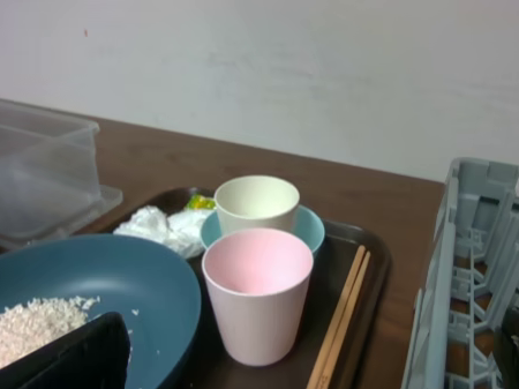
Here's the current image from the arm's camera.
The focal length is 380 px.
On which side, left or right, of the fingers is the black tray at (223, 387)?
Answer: left
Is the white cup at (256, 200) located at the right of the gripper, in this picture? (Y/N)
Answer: N
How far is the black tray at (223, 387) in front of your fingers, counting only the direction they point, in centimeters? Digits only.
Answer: 11.6
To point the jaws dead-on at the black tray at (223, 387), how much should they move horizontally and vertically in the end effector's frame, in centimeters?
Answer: left: 6.0, then down: 15.7
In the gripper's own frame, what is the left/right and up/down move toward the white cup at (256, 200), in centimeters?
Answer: left: 4.8, then down: 7.2
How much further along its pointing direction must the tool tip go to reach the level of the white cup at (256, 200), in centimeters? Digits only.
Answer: 25.6
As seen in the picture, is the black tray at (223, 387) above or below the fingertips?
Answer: below
